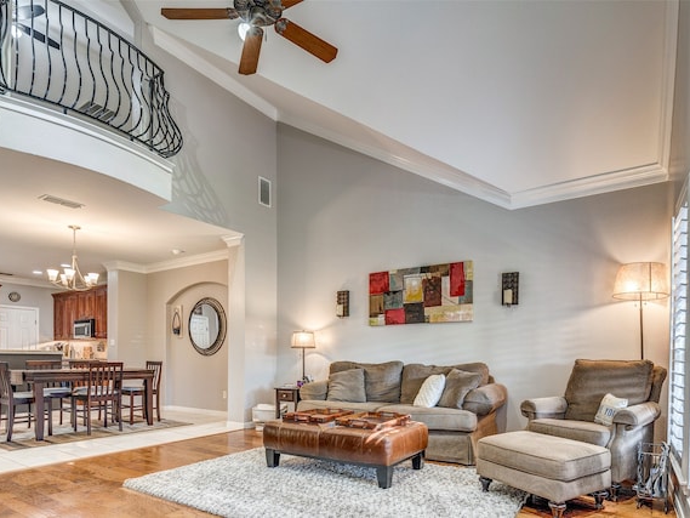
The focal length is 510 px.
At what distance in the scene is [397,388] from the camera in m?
5.82

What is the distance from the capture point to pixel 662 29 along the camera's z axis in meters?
3.07

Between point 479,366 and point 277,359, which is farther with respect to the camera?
point 277,359

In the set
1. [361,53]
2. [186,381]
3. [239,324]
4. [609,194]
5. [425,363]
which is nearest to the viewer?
[361,53]

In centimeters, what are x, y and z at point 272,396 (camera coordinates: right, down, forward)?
(-103, 195, 726)

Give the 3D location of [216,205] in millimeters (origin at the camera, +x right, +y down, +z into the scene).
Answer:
(-1674, -696, 6683)

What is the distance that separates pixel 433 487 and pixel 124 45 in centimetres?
544

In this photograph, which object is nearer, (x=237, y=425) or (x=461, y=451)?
(x=461, y=451)

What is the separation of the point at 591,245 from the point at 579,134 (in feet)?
4.30

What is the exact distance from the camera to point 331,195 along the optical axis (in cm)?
715

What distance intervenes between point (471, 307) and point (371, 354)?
153 cm

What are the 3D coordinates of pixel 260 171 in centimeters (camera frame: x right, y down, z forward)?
(-125, -129, 756)

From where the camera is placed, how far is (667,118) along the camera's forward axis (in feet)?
12.1

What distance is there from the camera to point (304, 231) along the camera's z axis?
7429mm

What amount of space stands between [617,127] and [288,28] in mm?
2673

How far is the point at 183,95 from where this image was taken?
637 cm

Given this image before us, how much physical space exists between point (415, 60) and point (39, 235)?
559 cm

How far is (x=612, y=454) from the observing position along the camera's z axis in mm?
3514

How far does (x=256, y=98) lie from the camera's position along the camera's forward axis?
7472mm

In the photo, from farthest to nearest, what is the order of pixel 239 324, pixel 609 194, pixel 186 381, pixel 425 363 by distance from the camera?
pixel 186 381 > pixel 239 324 > pixel 425 363 > pixel 609 194

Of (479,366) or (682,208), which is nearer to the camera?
(682,208)

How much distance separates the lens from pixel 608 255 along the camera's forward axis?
4.79 meters

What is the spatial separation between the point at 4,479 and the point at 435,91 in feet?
15.7
